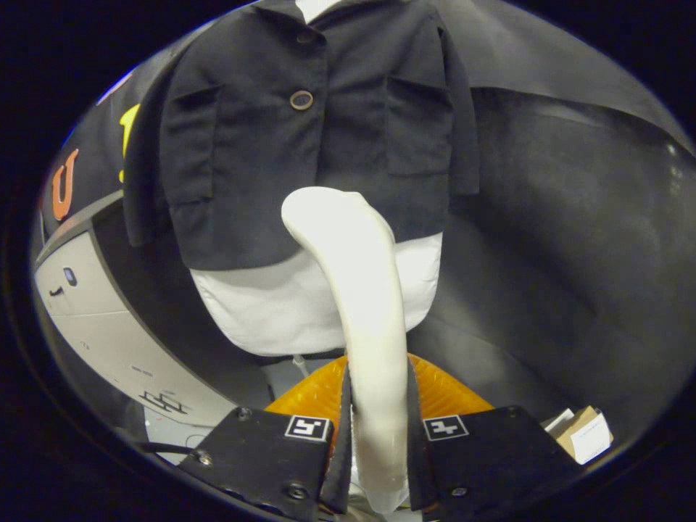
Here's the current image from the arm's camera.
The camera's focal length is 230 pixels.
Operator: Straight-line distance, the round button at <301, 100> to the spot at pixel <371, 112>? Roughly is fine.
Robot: 6cm.
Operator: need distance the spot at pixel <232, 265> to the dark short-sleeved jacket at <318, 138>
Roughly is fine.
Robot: 13cm.
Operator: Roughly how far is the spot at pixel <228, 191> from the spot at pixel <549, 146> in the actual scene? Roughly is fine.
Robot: 35cm.
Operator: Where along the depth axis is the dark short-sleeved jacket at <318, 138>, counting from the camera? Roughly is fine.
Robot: 16cm.
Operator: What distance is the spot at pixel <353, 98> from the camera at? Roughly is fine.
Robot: 14cm.
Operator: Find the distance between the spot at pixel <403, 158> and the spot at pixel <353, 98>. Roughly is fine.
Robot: 7cm.
